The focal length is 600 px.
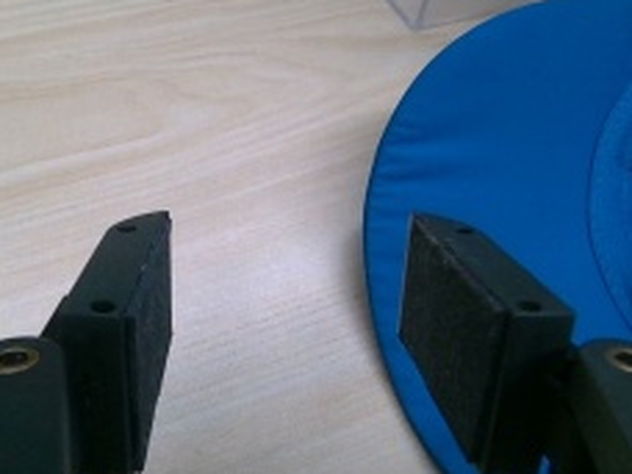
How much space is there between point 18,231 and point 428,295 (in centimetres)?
11.4

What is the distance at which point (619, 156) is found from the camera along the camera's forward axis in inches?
7.11

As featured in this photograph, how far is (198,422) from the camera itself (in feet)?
0.44

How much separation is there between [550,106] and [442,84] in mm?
33

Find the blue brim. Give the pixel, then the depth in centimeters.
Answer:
(547, 139), 17.5 centimeters

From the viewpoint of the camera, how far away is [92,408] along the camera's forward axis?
0.07 meters

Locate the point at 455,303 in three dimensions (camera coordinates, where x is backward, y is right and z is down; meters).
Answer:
(-0.090, 0.020, 0.010)

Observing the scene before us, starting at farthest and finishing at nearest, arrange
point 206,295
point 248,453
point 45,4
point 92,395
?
point 45,4
point 206,295
point 248,453
point 92,395

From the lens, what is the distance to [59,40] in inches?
7.98

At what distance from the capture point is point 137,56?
204 mm

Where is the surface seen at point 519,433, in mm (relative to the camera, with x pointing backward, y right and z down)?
(-81, 27, 26)

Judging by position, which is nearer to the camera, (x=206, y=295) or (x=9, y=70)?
(x=206, y=295)

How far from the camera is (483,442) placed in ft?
0.27

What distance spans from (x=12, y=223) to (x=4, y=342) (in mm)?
100

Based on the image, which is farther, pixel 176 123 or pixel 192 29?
pixel 192 29

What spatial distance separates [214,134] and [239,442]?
0.10 meters

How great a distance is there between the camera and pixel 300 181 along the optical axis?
183mm

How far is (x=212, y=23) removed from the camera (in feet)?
0.72
